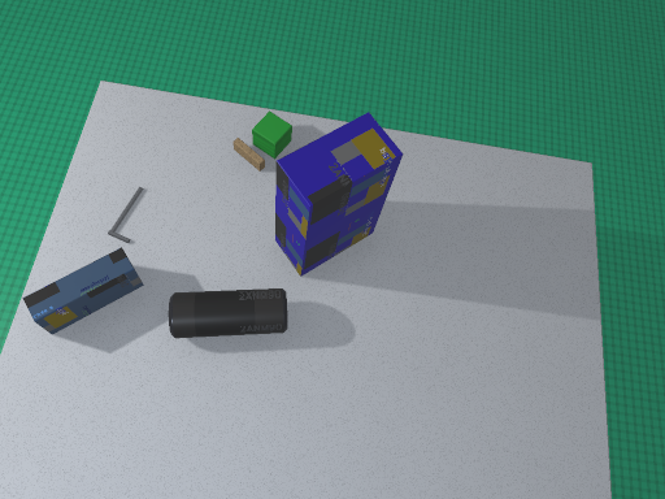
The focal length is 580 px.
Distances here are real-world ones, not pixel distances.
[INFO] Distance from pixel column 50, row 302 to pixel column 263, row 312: 23.3cm
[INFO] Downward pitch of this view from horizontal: 66 deg
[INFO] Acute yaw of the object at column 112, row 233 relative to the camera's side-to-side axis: 67 deg
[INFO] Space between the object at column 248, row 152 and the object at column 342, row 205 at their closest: 9.7cm
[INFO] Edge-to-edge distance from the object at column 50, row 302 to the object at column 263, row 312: 4.6cm
